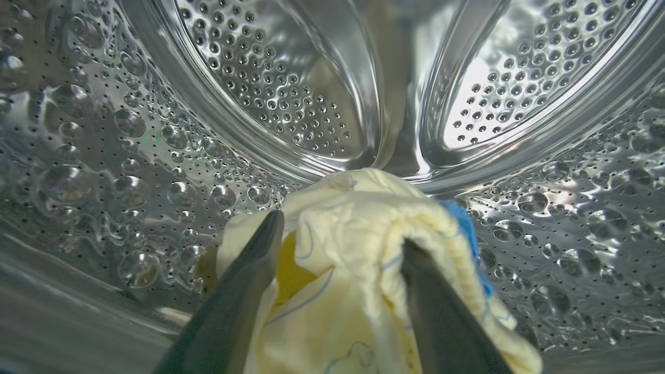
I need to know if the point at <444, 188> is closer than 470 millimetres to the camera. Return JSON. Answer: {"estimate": true}
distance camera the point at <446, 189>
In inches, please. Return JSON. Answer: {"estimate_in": 12.0}
